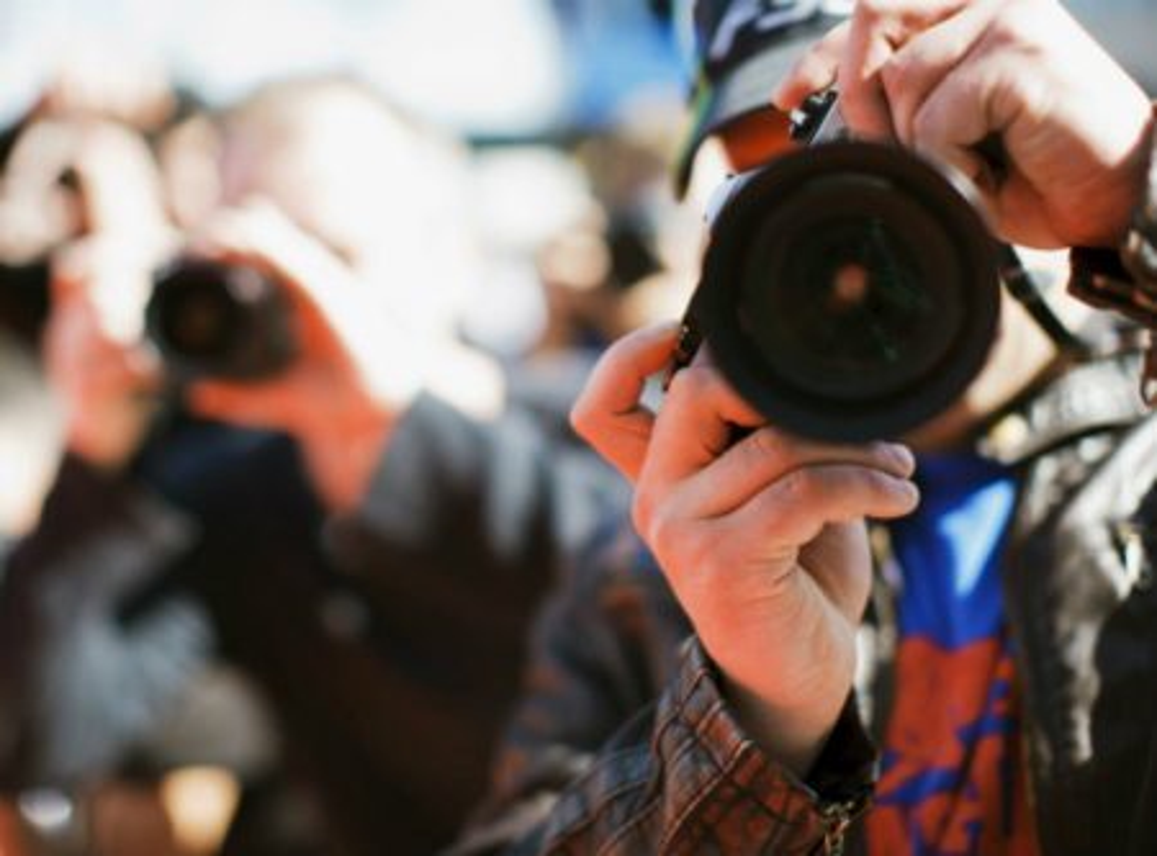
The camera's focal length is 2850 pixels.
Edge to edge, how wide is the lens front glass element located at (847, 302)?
Roughly 6.1 cm
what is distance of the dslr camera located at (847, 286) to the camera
Roughly 81.0 cm
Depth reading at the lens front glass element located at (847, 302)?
Roughly 80.9 cm
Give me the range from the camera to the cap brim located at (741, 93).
Roughly 100.4 cm
